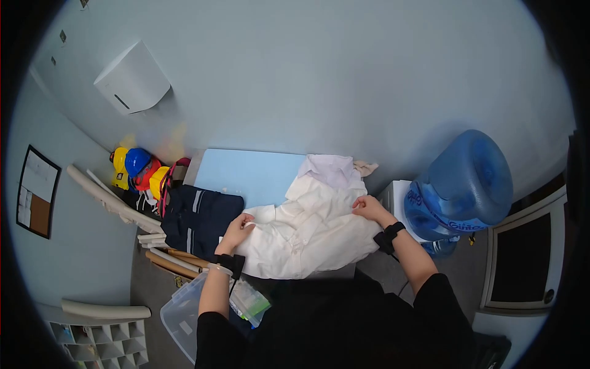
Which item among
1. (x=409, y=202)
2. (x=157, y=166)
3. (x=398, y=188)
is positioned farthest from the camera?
(x=157, y=166)

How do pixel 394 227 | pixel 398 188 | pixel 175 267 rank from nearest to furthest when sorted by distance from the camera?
pixel 394 227 → pixel 398 188 → pixel 175 267

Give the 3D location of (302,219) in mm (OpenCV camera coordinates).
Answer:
(27, 138, 628)

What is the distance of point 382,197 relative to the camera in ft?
2.757

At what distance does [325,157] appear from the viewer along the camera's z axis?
0.753 m

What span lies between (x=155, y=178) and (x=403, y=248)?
4.213ft

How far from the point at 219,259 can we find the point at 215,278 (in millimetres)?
334

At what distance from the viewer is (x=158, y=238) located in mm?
1382

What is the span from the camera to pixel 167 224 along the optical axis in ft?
2.256

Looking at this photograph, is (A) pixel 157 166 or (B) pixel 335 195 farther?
(A) pixel 157 166

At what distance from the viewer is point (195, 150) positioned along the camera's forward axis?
887 millimetres

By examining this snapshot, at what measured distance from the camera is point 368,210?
1.648 feet

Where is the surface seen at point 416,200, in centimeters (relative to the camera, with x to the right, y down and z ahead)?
(38.5, 6.8, 50.3)

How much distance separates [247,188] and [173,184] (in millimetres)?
472

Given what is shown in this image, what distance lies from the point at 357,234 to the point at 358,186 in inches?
8.84

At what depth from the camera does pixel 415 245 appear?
34.8 cm

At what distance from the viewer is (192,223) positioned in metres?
0.655

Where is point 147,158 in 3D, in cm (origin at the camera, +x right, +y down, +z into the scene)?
(-104.6, -14.4, 103.3)

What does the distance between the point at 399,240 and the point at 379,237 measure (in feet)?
0.275

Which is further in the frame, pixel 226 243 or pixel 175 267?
pixel 175 267

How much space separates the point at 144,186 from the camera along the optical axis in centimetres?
110.1

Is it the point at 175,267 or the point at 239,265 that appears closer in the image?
the point at 239,265

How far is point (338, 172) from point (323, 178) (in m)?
0.065
